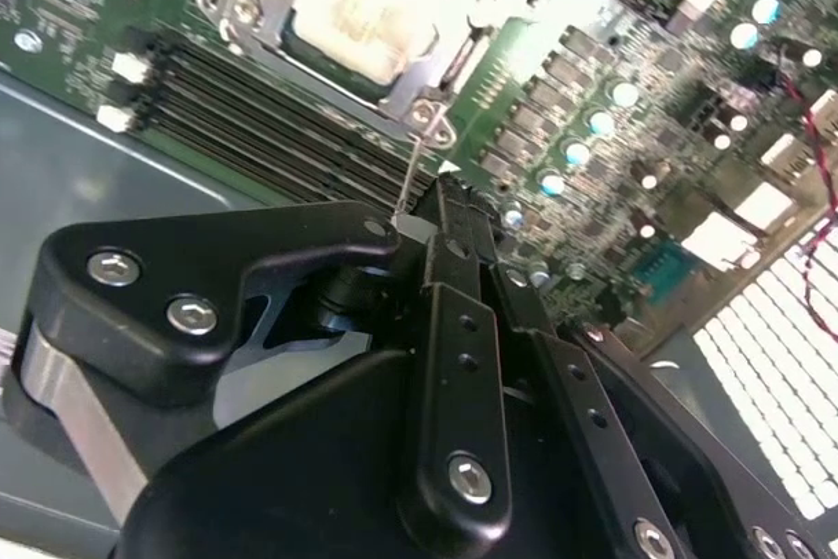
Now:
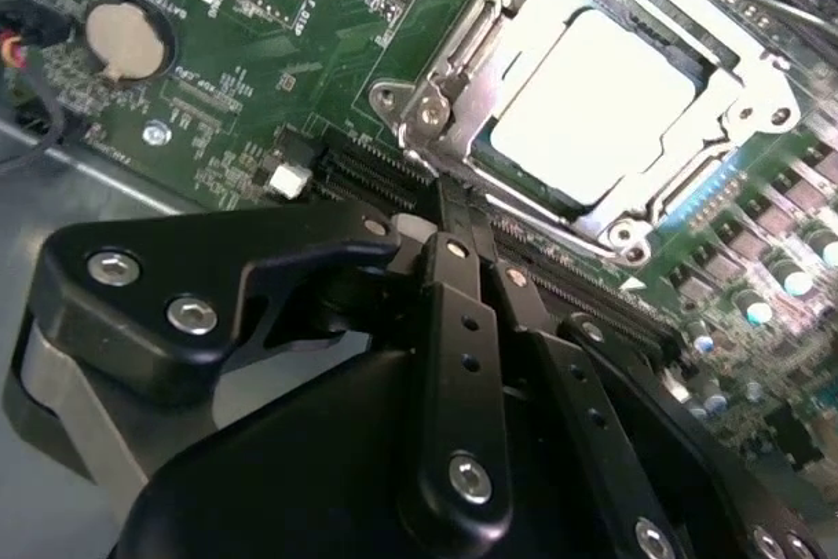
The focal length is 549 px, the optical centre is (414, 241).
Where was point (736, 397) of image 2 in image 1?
[565, 279]
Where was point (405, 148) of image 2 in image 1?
[229, 42]
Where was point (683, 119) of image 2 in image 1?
[445, 4]
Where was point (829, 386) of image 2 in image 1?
[639, 263]
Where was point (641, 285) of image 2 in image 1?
[456, 168]
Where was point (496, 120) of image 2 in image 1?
[295, 12]
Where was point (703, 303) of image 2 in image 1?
[513, 184]
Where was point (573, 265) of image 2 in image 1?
[393, 150]
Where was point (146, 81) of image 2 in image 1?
out of view
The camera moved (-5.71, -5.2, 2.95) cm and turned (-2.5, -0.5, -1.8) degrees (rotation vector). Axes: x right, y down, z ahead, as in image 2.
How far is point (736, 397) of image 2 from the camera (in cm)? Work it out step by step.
Same point in image 1: (565, 279)
Lens distortion: small
Without the rotation = (565, 279) rotated by (2.5, 0.5, 1.8) degrees = (569, 260)
Parallax in x = 569 − 736 = -167 px
Pixels from centre = 569 − 414 = 155 px
Depth = (focal length × move right − pixels from centre × move ahead) / parallax = (549 × (-5.71) − 155 × 2.95) / (-167) = (-3134.79 − 457.25) / (-167) = -3592.04 / (-167) = 21.5 cm
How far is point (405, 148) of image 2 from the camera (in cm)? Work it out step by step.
Same point in image 1: (229, 42)
Lens distortion: small
Without the rotation = (229, 42) rotated by (2.5, 0.5, 1.8) degrees = (238, 9)
Parallax in x = 238 − 405 = -167 px
Pixels from centre = 238 − 414 = -176 px
Depth = (focal length × move right − pixels from centre × move ahead) / parallax = (549 × (-5.71) − (-176) × 2.95) / (-167) = (-3134.79 − (-519.2)) / (-167) = -2615.59 / (-167) = 15.7 cm
